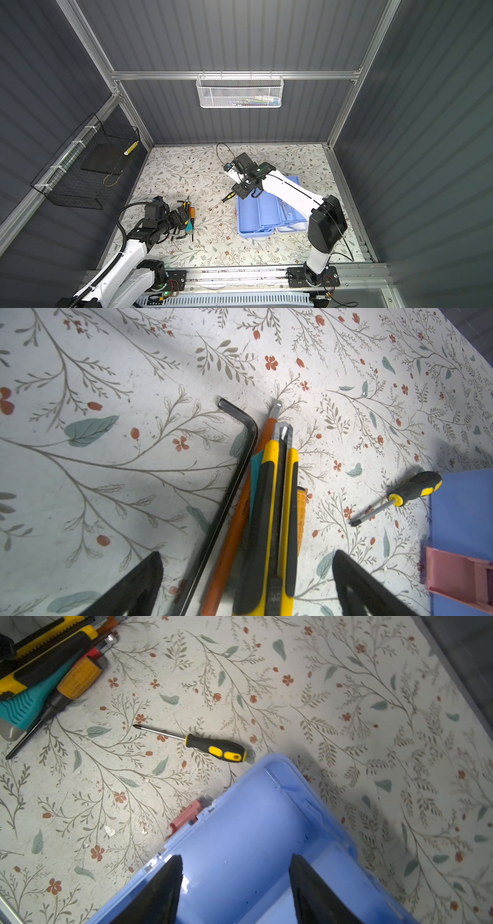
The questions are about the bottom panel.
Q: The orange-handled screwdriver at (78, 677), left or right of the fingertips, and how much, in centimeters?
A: 19.7 cm to the left
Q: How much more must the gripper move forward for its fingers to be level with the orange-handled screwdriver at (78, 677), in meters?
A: 0.182 m
